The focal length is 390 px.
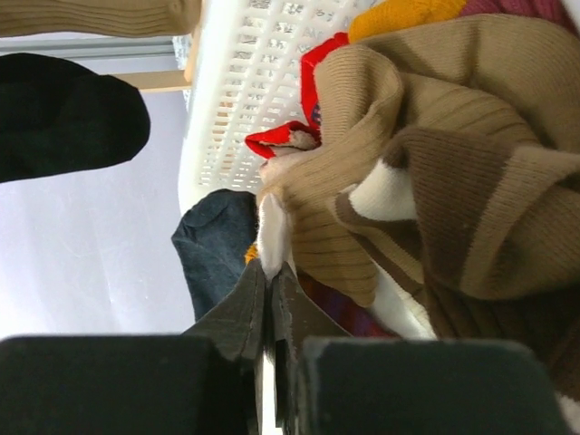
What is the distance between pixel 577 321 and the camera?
8.3 cm

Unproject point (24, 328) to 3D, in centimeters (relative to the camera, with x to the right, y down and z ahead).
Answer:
(-47.7, 20.0, 67.5)

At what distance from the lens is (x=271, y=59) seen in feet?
0.633

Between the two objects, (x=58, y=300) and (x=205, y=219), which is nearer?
(x=205, y=219)

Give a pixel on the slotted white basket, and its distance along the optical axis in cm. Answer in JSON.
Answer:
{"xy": [247, 82], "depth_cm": 20.7}

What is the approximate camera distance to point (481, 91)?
0.441 feet

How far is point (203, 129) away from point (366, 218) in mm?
151

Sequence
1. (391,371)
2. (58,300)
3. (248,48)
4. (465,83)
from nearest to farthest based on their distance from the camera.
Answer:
(391,371)
(465,83)
(248,48)
(58,300)

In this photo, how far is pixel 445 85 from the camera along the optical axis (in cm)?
14.0

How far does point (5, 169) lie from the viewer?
285 millimetres

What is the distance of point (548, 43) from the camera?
0.121m

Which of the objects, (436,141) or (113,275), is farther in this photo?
(113,275)

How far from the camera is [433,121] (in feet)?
0.451

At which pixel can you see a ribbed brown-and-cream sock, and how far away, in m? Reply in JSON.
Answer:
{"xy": [466, 182], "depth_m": 0.087}

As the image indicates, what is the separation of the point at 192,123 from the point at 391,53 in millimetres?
140

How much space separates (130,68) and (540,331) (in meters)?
0.871

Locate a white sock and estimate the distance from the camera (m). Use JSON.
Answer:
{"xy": [275, 231], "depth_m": 0.144}

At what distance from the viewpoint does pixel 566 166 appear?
0.077 meters

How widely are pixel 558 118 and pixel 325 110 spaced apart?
0.087 meters

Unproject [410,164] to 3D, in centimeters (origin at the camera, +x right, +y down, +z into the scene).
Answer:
(3.0, -1.3, 9.9)
